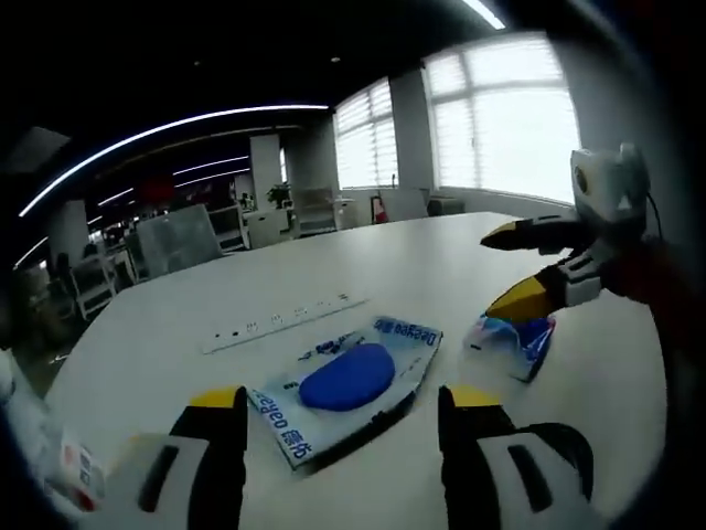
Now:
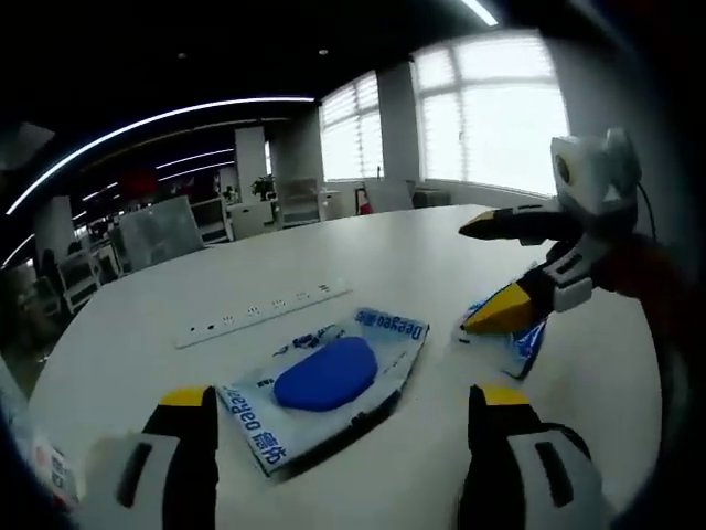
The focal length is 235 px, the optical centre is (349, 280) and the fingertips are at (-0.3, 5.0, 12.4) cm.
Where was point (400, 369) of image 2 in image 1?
[416, 372]
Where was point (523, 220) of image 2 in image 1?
[543, 230]
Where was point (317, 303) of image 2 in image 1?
[337, 311]
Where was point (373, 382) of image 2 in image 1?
[391, 384]
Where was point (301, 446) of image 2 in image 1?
[326, 442]
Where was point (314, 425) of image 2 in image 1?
[338, 423]
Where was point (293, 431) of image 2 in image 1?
[318, 429]
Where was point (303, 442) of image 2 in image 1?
[328, 438]
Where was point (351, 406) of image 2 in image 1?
[371, 406]
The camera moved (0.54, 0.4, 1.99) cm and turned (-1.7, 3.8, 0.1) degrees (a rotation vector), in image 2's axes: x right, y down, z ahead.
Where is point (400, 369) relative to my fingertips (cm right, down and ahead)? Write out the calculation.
In image 1: (416, 372)
Lens distortion: small
With the camera's turn undone = (416, 372) rotated by (1.7, -3.8, -0.1) degrees = (399, 363)
Disparity in y = 363 - 369 = -6 px, too small to triangulate
Estimated depth ~ 20.0 cm
Right of the camera ~ 4.7 cm
Down from the camera ~ 8.1 cm
Offset = (right, down, depth) - fingertips = (4.7, 8.1, 20.0) - (-0.3, 5.0, 12.4) = (5.0, 3.1, 7.6) cm
Would closing now pinch that exact spot? no
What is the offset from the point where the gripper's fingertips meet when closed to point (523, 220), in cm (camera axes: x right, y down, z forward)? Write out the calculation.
In image 1: (543, 230)
Lens distortion: too large to triangulate
Estimated depth ~ 16.7 cm
Right of the camera ~ 16.1 cm
Down from the camera ~ -5.6 cm
Offset = (right, down, depth) - fingertips = (16.1, -5.6, 16.7) - (-0.3, 5.0, 12.4) = (16.4, -10.6, 4.3) cm
Would closing now pinch that exact spot? no
